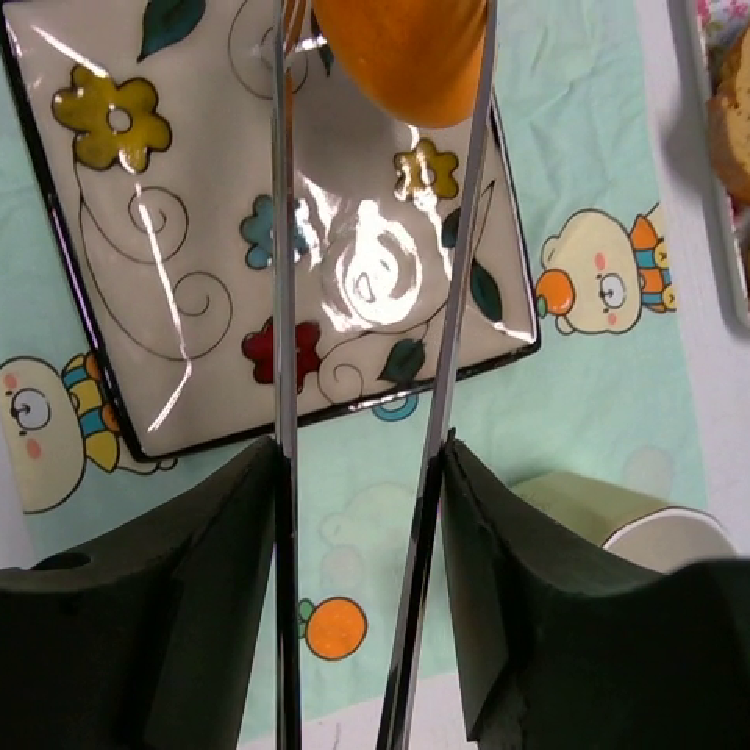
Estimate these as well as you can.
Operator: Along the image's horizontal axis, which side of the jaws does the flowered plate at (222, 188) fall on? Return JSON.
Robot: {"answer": "left"}
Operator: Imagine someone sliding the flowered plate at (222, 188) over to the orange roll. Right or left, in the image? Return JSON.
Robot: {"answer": "right"}
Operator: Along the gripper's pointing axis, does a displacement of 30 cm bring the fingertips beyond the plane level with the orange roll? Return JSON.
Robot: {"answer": true}
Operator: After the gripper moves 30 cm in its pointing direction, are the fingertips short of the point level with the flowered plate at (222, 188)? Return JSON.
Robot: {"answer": false}
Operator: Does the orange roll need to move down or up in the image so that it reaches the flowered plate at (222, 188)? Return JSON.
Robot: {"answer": "down"}
